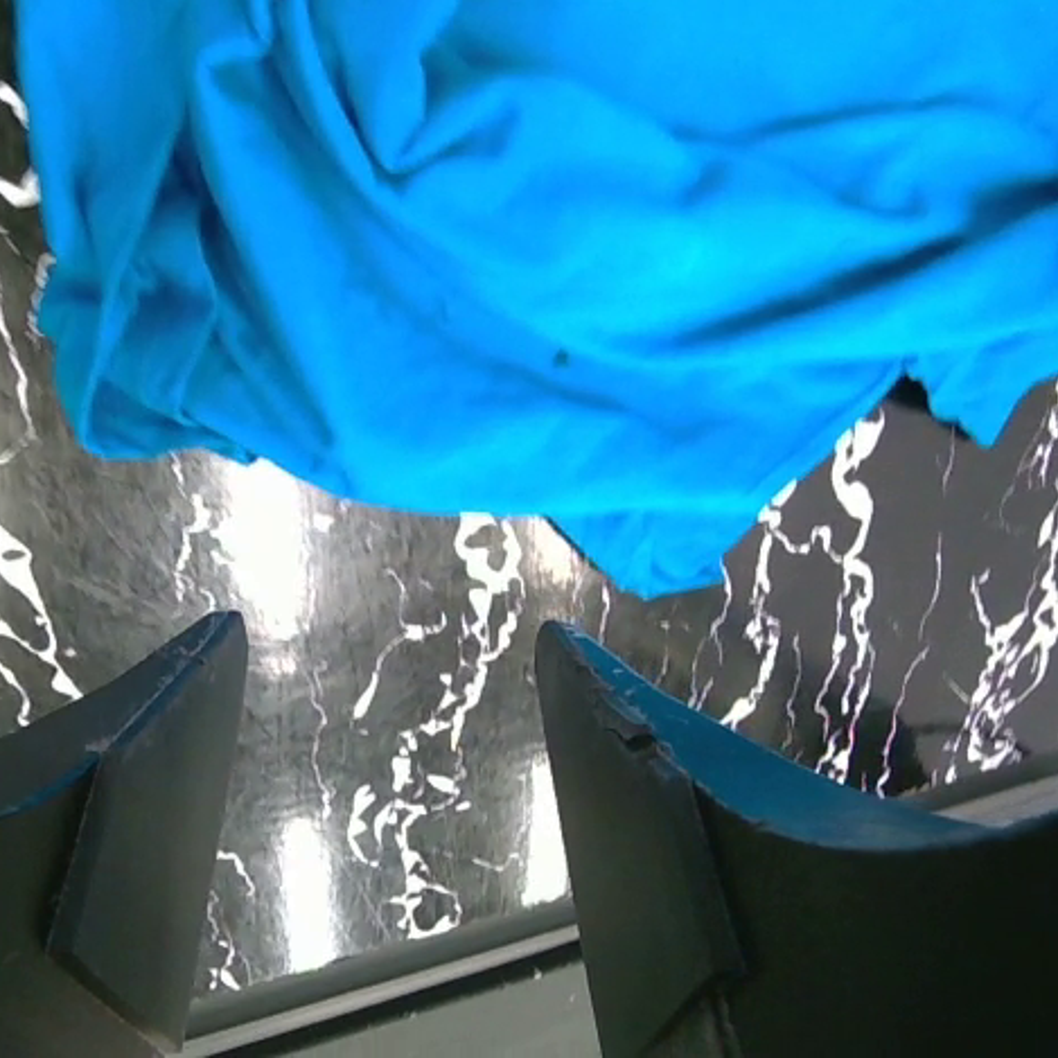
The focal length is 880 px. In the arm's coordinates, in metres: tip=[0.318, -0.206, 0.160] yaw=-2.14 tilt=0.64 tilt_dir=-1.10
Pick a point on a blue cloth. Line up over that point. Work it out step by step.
Blue cloth: at (576, 251)
Spot straight below the gripper: (242, 452)
Gap right in the picture ≈ 0.089 m
Gap up in the picture ≈ 0.060 m
Picture right, in the arm's axes = (cos(yaw), sin(yaw)) = (cos(-2.14), sin(-2.14)) = (-0.539, -0.842)
Picture up, in the arm's axes = (-sin(yaw), cos(yaw)) = (0.842, -0.539)
Move = gap right · picture right + gap up · picture up = 0.089 · (-0.539, -0.842) + 0.060 · (0.842, -0.539) = (0.003, -0.107) m
Target = tip + move = (0.318, -0.206) + (0.003, -0.107) = (0.321, -0.313) m
Length of the move = √(0.003² + (-0.107)²) = 0.107 m
Lined up to begin with (within 0.02 m)? 0.107 ≥ 0.02, so no
